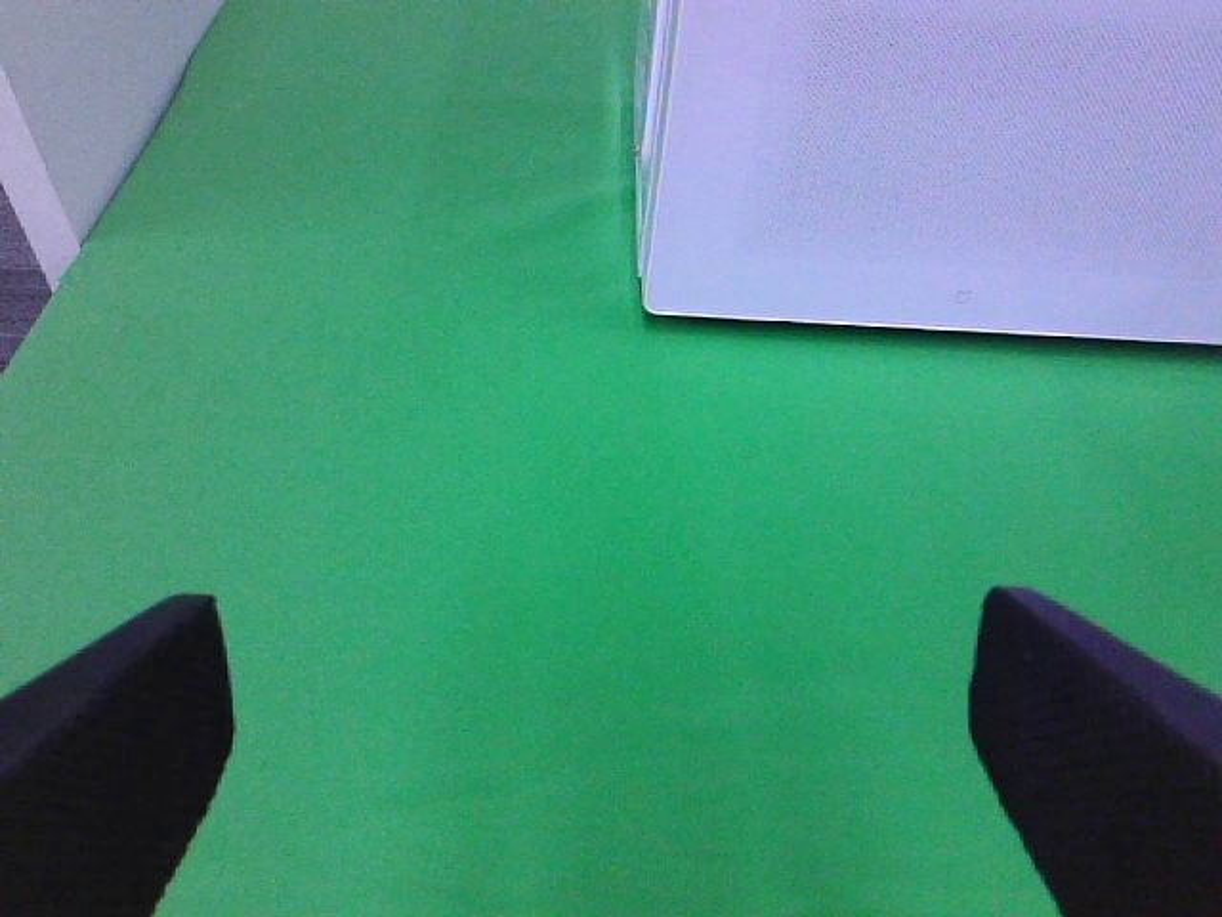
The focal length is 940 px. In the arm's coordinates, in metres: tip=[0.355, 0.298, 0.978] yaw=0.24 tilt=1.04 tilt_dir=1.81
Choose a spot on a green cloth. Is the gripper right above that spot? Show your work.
Green cloth: pixel (600, 591)
Where the gripper would land: below the image
Offset right in the image ≈ 0.005 m
Offset up in the image ≈ 0.150 m
Image right, in the arm's axes = (cos(yaw), sin(yaw)) = (cos(0.24), sin(0.24)) = (0.971, 0.238)
Image up, in the arm's axes = (-sin(yaw), cos(yaw)) = (-0.238, 0.971)
Move = offset right × image right + offset up × image up = 0.005 × (0.971, 0.238) + 0.150 × (-0.238, 0.971) = (-0.031, 0.147) m
New position = tip + move = (0.355, 0.298) + (-0.031, 0.147) = (0.324, 0.445) m
Length of the move = √((-0.031)² + 0.147²) = 0.150 m
Lined up (within 0.02 m)? 0.150 ≥ 0.02, so no
